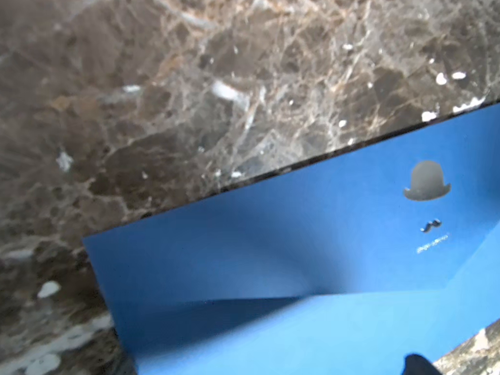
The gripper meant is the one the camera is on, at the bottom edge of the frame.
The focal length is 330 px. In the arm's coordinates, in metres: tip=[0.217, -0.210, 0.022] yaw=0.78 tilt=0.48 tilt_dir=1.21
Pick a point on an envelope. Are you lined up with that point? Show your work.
Envelope: at (307, 305)
Going straight down, the gripper lands at: (241, 335)
Error right in the picture ≈ 0.025 m
Error up in the picture ≈ 0.003 m
Picture right, in the arm's axes = (cos(yaw), sin(yaw)) = (cos(0.78), sin(0.78)) = (0.711, 0.703)
Picture up, in the arm's axes = (-sin(yaw), cos(yaw)) = (-0.703, 0.711)
Move = error right × picture right + error up × picture up = 0.025 × (0.711, 0.703) + 0.003 × (-0.703, 0.711) = (0.016, 0.020) m
Goal = tip + move = (0.217, -0.210) + (0.016, 0.020) = (0.233, -0.190) m
Distance to move = √(0.016² + 0.020²) = 0.026 m
Lined up (within 0.02 m)? 0.026 ≥ 0.02, so no
